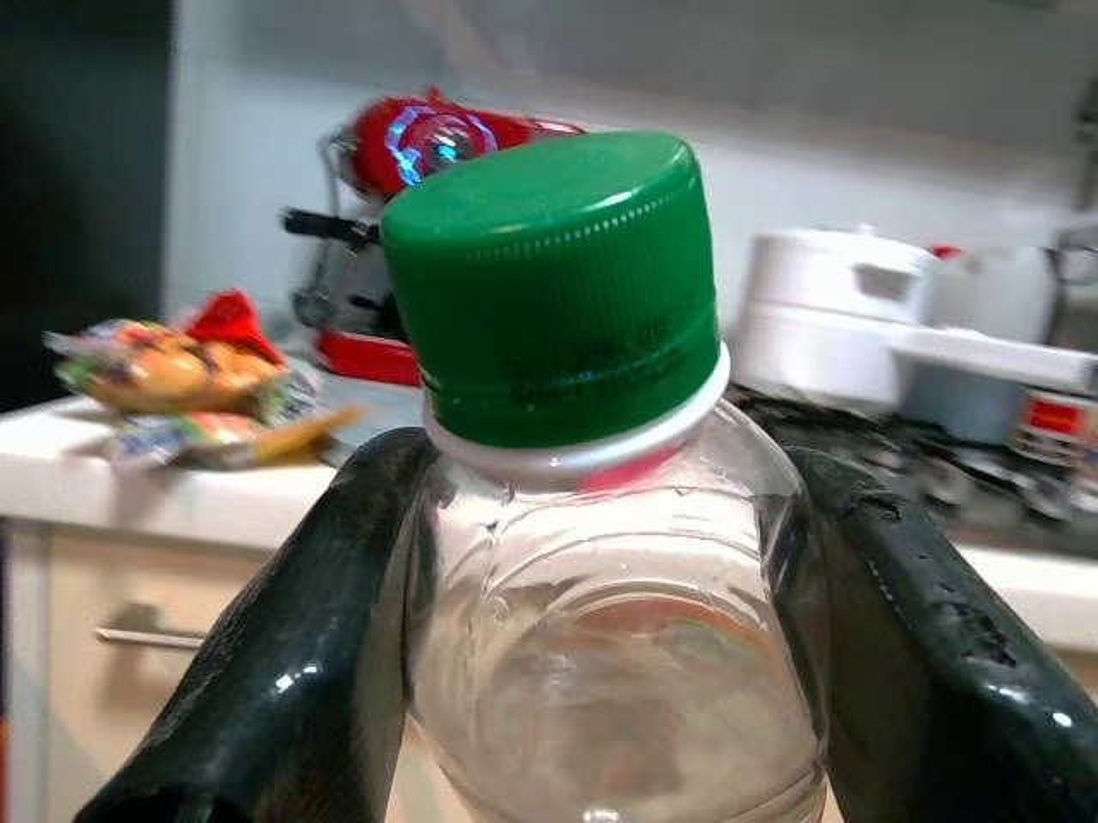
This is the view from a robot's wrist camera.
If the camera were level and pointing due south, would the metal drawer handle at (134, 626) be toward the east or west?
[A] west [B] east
[B]
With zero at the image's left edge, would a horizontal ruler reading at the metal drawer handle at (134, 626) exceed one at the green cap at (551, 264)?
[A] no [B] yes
[A]
